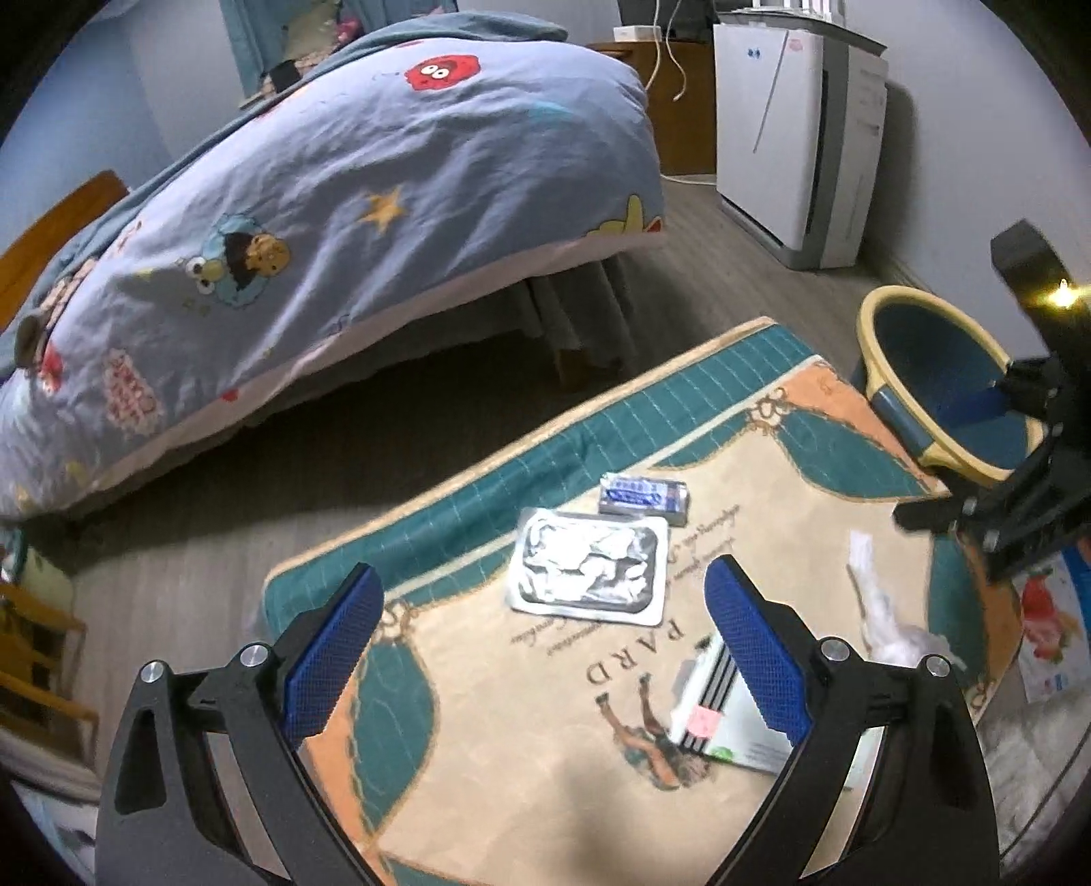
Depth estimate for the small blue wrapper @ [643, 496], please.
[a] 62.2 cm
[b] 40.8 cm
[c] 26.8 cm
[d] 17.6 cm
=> c
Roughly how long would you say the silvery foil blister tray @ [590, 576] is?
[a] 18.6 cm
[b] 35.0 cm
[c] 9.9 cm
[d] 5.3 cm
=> c
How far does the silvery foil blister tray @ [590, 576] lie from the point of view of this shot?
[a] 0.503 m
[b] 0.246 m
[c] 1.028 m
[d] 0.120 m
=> b
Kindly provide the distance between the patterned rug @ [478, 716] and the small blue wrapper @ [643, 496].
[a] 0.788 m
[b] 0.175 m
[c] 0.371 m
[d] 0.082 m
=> b
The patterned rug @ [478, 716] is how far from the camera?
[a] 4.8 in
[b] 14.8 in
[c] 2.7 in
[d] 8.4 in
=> d
